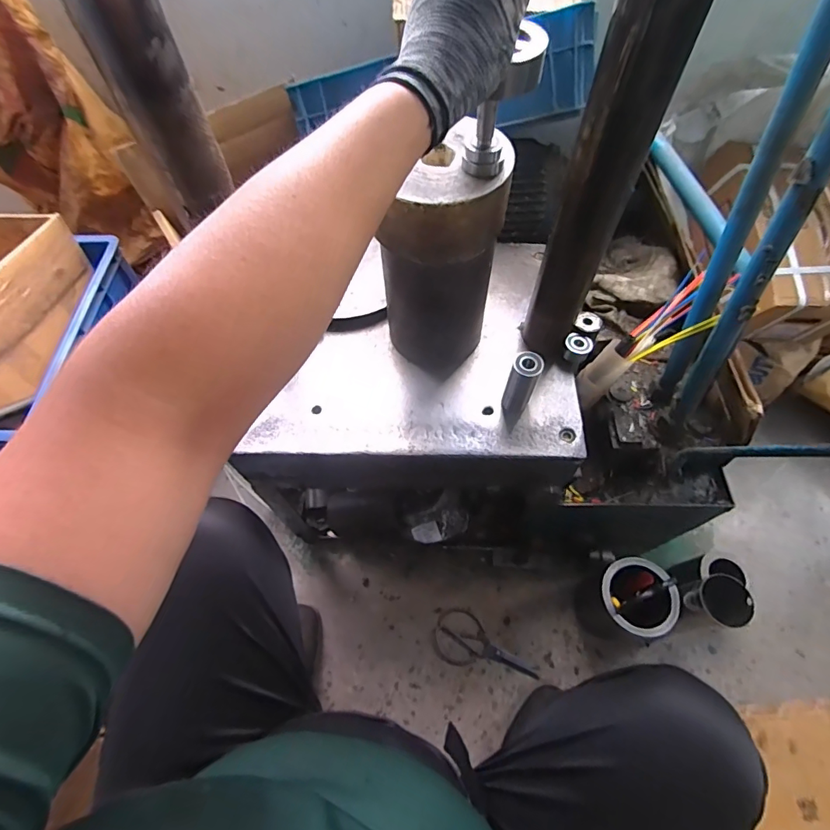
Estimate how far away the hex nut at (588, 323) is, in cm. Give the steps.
Edge pixels: (576, 318), (601, 329)
Actual size across the line of sight ~ 3.7 cm
Apparent size = sqrt((601 - 576)**2 + (329 - 318)**2) = 27 px
Focal length ~ 450 px
Distance = focal length * actual size / apparent size = 450 * 3.7 / 27 = 61.7 cm
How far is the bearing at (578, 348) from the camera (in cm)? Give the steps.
Edge pixels: (578, 333), (578, 365)
Actual size across the line of sight ~ 4.3 cm
Apparent size = 365 - 333 = 32 px
Distance = focal length * actual size / apparent size = 450 * 4.3 / 32 = 60.5 cm
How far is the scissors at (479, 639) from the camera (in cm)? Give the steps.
Edge pixels: (456, 607), (537, 680)
Actual size across the line of sight ~ 20.3 cm
Apparent size = sqrt((537 - 456)**2 + (680 - 607)**2) = 109 px
Distance = focal length * actual size / apparent size = 450 * 20.3 / 109 = 83.8 cm
